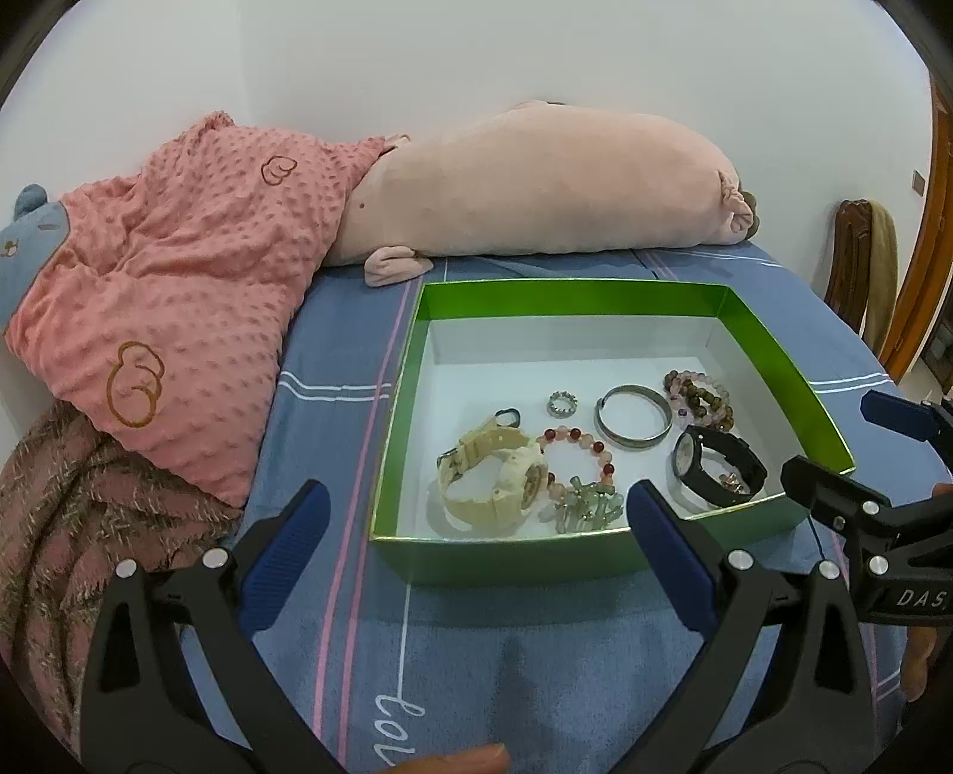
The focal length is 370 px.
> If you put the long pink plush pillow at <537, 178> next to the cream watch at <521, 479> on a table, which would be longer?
long pink plush pillow
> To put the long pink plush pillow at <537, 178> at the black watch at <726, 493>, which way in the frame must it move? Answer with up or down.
down
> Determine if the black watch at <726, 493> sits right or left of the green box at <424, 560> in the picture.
right
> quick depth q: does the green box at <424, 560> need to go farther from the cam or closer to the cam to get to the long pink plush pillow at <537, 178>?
farther
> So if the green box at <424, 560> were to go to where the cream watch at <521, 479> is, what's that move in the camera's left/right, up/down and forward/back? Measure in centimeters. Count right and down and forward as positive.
[5, -3, 4]
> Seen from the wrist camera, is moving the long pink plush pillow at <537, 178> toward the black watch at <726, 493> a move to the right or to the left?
right
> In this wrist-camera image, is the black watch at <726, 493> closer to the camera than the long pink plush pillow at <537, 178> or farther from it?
closer
